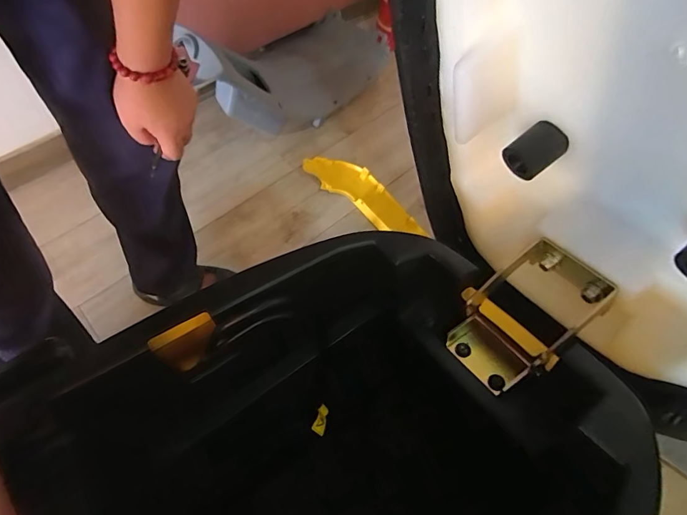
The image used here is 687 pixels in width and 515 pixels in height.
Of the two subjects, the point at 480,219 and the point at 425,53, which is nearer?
the point at 425,53

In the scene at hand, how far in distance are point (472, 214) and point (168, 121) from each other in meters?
0.352

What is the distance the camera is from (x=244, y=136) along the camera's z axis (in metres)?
1.106

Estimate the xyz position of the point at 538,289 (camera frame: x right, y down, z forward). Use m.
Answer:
(0.138, 0.023, 0.298)

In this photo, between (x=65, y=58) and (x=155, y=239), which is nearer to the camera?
(x=65, y=58)

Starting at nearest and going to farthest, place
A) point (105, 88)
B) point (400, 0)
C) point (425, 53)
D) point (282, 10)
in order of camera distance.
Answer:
point (400, 0) < point (425, 53) < point (105, 88) < point (282, 10)

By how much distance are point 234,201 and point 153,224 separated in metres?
0.468

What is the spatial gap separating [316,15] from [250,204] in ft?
2.209

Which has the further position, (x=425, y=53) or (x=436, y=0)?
(x=425, y=53)

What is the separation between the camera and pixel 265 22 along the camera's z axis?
123.9 cm

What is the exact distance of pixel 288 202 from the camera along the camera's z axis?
1.021m

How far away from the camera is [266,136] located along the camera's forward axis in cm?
110.5

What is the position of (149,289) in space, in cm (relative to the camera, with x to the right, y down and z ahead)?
(-37.1, 6.1, 75.9)

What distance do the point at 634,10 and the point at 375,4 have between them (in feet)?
4.062

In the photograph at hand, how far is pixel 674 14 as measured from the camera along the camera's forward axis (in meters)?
0.158

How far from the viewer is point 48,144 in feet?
3.478

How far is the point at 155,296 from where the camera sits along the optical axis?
801 mm

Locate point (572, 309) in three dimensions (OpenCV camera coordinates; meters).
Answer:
(0.152, 0.035, 0.280)

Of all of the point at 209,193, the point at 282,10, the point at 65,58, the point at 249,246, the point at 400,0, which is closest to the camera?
the point at 400,0

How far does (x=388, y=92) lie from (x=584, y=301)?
3.314 ft

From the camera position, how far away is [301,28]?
125.1 cm

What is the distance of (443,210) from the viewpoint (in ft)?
1.076

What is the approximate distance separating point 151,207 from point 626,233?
594 millimetres
